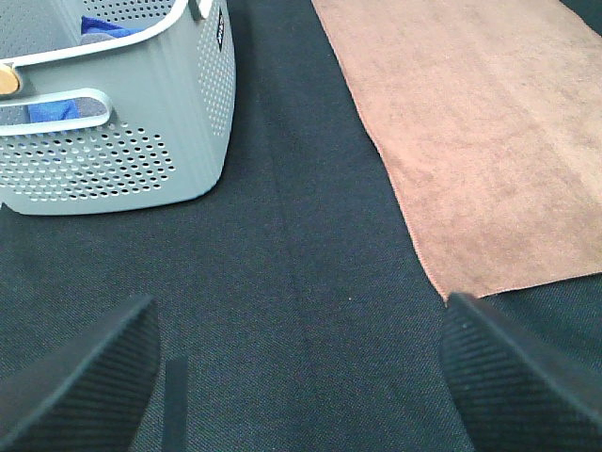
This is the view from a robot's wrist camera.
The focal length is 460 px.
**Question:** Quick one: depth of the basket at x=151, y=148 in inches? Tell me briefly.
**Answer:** Roughly 16.4 inches.

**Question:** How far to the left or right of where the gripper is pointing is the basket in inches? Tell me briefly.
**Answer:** 5.0 inches to the left.

